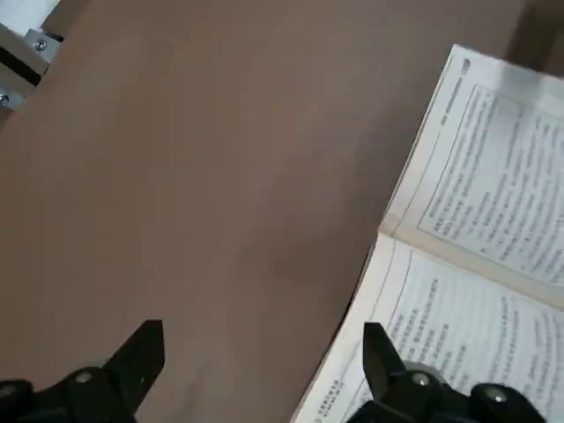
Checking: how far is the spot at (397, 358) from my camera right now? Approx. 11.0 cm
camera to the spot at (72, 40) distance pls Approx. 31.2 cm
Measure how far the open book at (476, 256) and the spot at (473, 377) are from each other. Approx. 7.8 cm
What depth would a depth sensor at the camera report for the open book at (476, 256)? Approx. 23.4 cm
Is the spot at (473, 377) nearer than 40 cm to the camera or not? Yes
